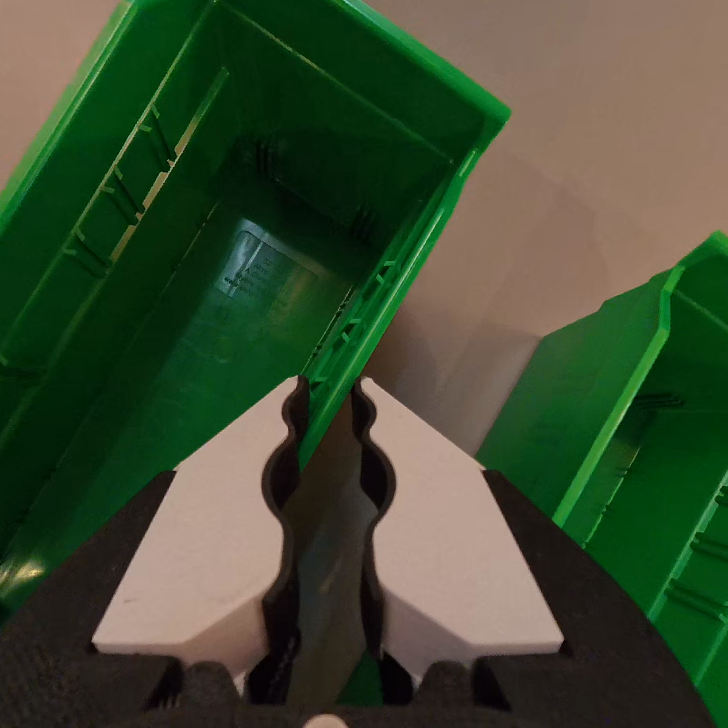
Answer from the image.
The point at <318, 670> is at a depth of 216 millimetres.
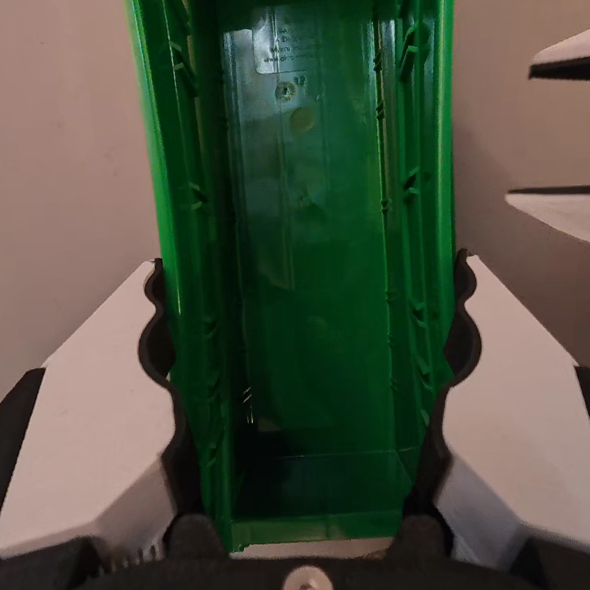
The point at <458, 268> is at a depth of 122 millimetres.
